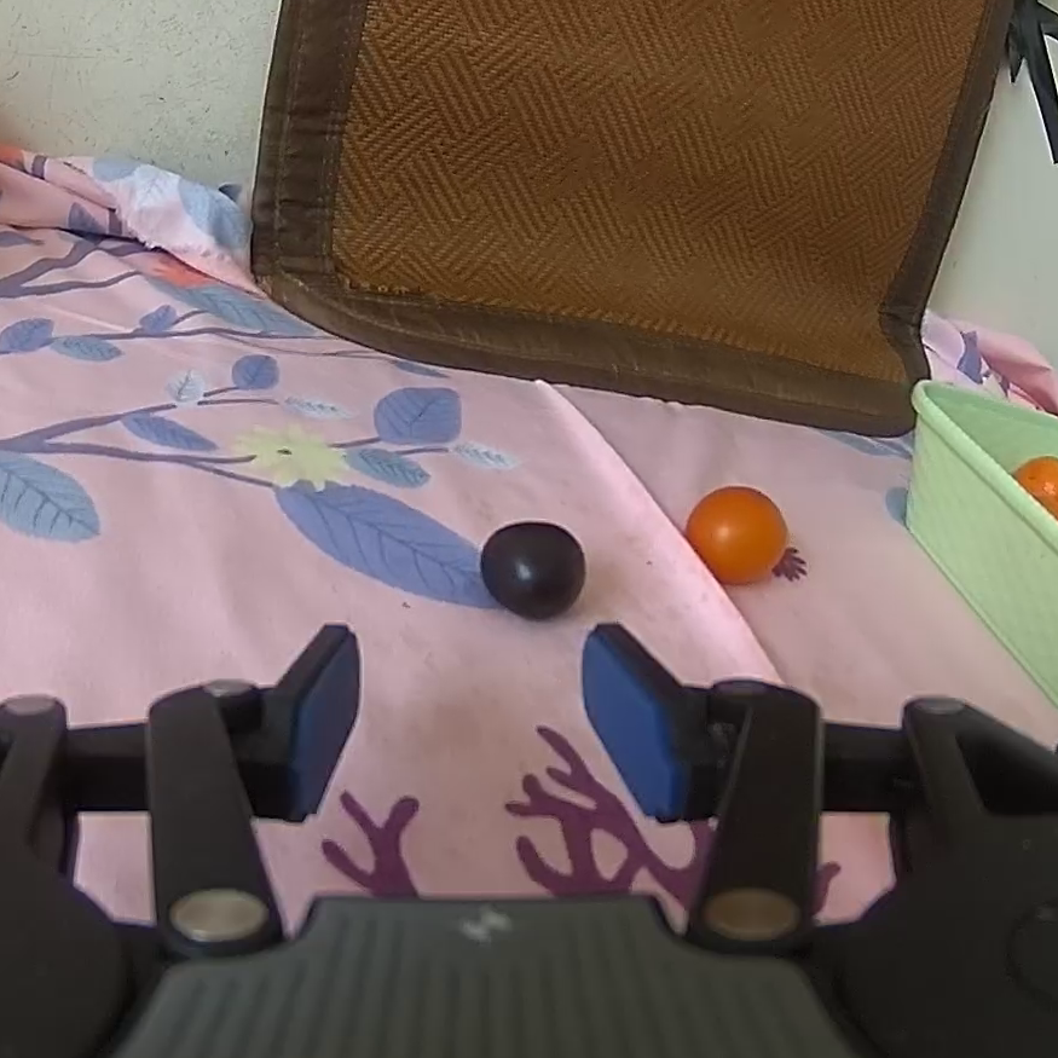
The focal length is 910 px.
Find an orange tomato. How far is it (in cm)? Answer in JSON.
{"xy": [740, 535], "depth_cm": 25.5}
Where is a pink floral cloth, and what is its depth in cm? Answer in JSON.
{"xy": [35, 447], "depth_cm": 21.6}
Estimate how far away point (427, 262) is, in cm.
40.5
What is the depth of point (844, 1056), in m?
0.043
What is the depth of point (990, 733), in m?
0.084
